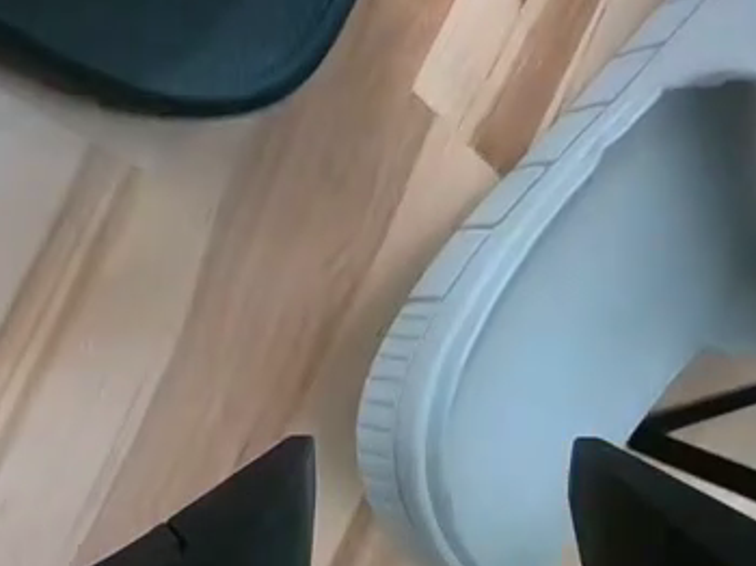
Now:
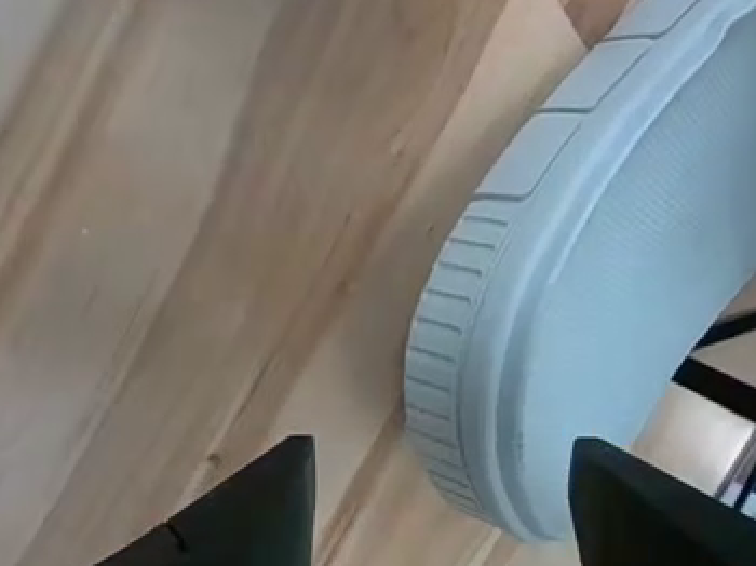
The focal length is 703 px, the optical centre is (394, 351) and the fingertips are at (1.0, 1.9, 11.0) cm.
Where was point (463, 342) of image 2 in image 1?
[395, 414]
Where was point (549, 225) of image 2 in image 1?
[460, 316]
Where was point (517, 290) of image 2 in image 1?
[436, 370]
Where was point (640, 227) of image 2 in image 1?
[566, 316]
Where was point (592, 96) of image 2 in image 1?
[499, 213]
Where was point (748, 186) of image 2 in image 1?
[672, 275]
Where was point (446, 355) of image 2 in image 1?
[384, 427]
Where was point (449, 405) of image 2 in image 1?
[389, 468]
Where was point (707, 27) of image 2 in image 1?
[586, 152]
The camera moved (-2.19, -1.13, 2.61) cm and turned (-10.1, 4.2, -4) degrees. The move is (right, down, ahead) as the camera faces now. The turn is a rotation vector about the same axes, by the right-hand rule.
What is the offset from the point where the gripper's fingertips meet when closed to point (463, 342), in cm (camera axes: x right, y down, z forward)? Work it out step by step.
Match in image 1: (395, 414)
Lens distortion: small
Corrected for the turn = (395, 414) rotated by (10.1, -4.2, 4) degrees = (343, 288)
Disparity in x = 343 − 463 = -120 px
Pixels from centre = 343 − 394 = -51 px
Depth = (focal length × move right − pixels from centre × move ahead) ÷ disparity = (703 × (-2.19) − (-51) × 2.61) ÷ (-120) = (-1539.57 − (-133.11)) ÷ (-120) = -1406.46 ÷ (-120) = 11.7 cm
Right of the camera = (x − centre x) × depth ÷ focal length = (463 − 394) × 11.7 ÷ 703 = 1.1 cm
Down from the camera = (y − centre y) × depth ÷ focal length = (342 − 351) × 11.7 ÷ 703 = -0.1 cm
From the fingertips = (right, down, depth) − fingertips = (1.1, -0.1, 11.7) − (1.0, 1.9, 11.0) = (0.1, -2.0, 0.7) cm
Is that point where the fingertips would close? maybe
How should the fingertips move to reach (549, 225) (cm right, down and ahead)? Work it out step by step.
Match in image 1: (460, 316)
Lens distortion: small
Corrected for the turn = (460, 316) rotated by (10.1, -4.2, 4) degrees = (416, 193)
Disparity in x = 416 − 549 = -133 px
Pixels from centre = 416 − 394 = 22 px
Depth = (focal length × move right − pixels from centre × move ahead) ÷ disparity = (703 × (-2.19) − 22 × 2.61) ÷ (-133) = (-1539.57 − 57.42) ÷ (-133) = -1596.99 ÷ (-133) = 12.0 cm
Right of the camera = (x − centre x) × depth ÷ focal length = (549 − 394) × 12.0 ÷ 703 = 2.6 cm
Down from the camera = (y − centre y) × depth ÷ focal length = (225 − 351) × 12.0 ÷ 703 = -2.2 cm
From the fingertips = (right, down, depth) − fingertips = (2.6, -2.2, 12.0) − (1.0, 1.9, 11.0) = (1.6, -4.1, 1.0) cm
Is that point where the fingertips would close? no
